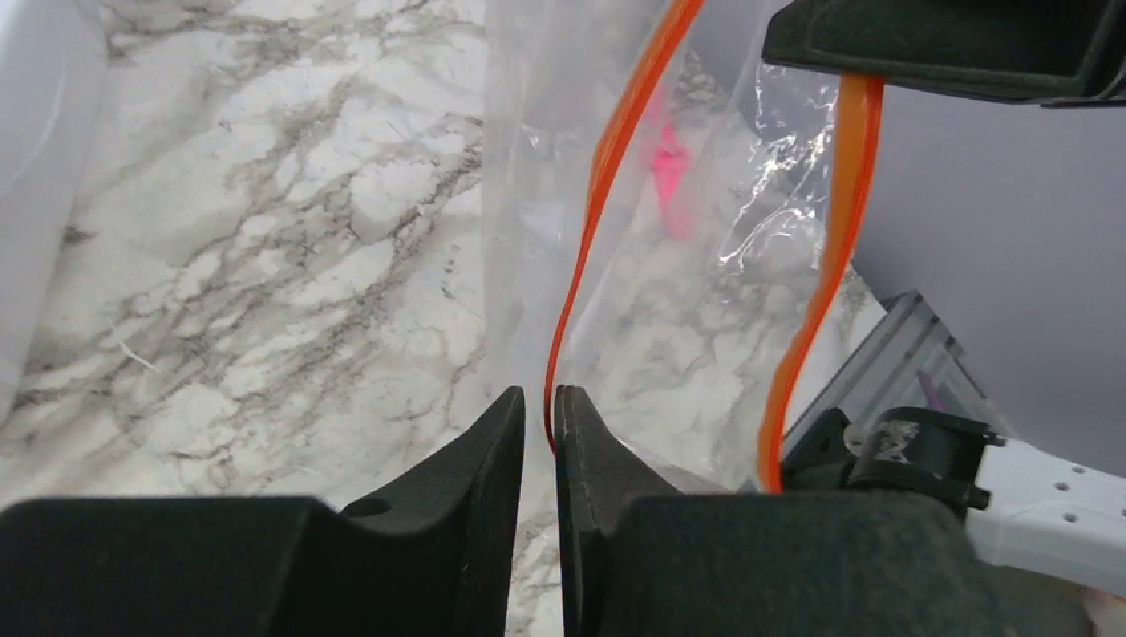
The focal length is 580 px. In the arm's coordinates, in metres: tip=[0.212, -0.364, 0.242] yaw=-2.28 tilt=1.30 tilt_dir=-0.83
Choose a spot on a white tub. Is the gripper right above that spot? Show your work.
White tub: pixel (52, 39)
Spot straight below the gripper: (390, 492)
Offset right in the image ≈ -0.174 m
Offset up in the image ≈ 0.160 m
Image right, in the arm's axes = (cos(yaw), sin(yaw)) = (cos(-2.28), sin(-2.28)) = (-0.651, -0.759)
Image up, in the arm's axes = (-sin(yaw), cos(yaw)) = (0.759, -0.651)
Move = offset right * image right + offset up * image up = -0.174 * (-0.651, -0.759) + 0.160 * (0.759, -0.651) = (0.235, 0.028) m
New position = tip + move = (0.212, -0.364) + (0.235, 0.028) = (0.447, -0.336) m
Length of the move = sqrt(0.235^2 + 0.028^2) = 0.237 m
Lined up (within 0.02 m)? 0.237 >= 0.02, so no
